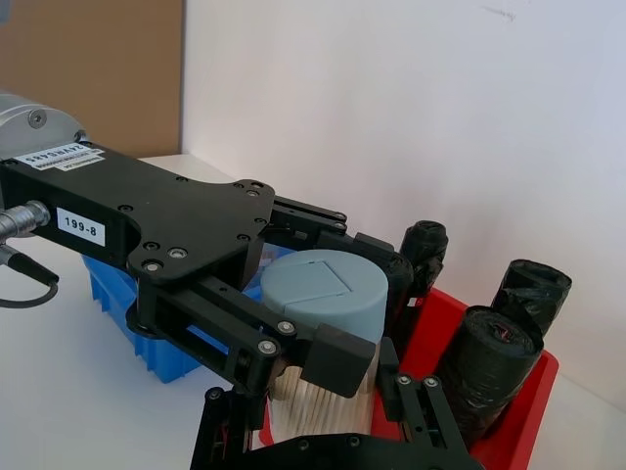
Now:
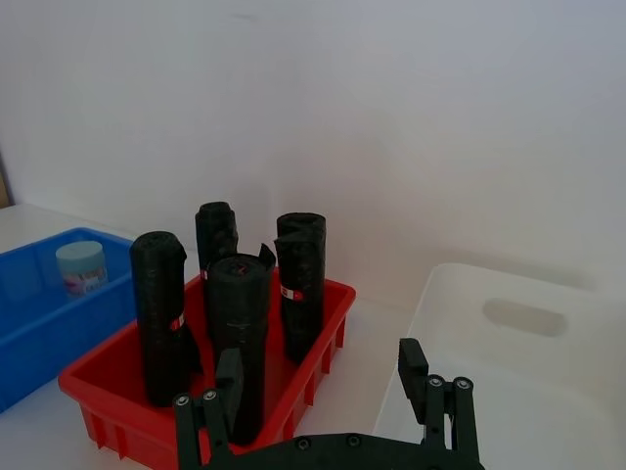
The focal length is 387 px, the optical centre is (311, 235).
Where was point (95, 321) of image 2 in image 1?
hidden
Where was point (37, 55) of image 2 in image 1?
[248, 14]
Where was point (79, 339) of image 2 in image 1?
hidden
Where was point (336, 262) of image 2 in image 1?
hidden
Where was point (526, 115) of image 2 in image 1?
out of view
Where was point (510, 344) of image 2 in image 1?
out of view
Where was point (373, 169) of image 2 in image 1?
[611, 222]
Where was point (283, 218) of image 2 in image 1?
[517, 265]
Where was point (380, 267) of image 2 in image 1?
[571, 332]
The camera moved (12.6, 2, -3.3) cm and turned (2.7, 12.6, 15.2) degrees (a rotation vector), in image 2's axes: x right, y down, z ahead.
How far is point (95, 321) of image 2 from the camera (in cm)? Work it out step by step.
Same point in image 1: hidden, so can't triangulate
Estimated depth ≈ 41.0 cm
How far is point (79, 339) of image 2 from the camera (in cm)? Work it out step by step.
Same point in image 1: hidden, so can't triangulate
Estimated depth ≈ 39.8 cm
